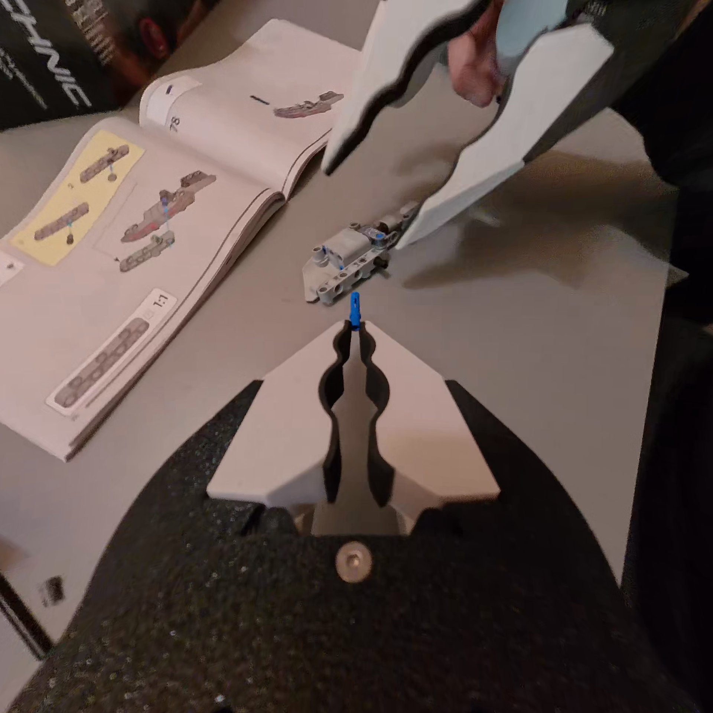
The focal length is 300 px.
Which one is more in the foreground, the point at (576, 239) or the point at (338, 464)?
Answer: From the camera's viewpoint, the closer of the point at (576, 239) and the point at (338, 464) is the point at (338, 464).
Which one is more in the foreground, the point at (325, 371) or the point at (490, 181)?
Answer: From the camera's viewpoint, the closer of the point at (325, 371) and the point at (490, 181) is the point at (325, 371).
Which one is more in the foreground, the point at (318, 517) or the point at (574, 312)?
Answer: From the camera's viewpoint, the closer of the point at (318, 517) and the point at (574, 312) is the point at (318, 517).
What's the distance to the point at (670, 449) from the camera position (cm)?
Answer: Judging by eye, the point at (670, 449) is 17.4cm from the camera.
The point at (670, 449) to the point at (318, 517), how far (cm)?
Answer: The distance of the point at (670, 449) from the point at (318, 517) is about 20.5cm.
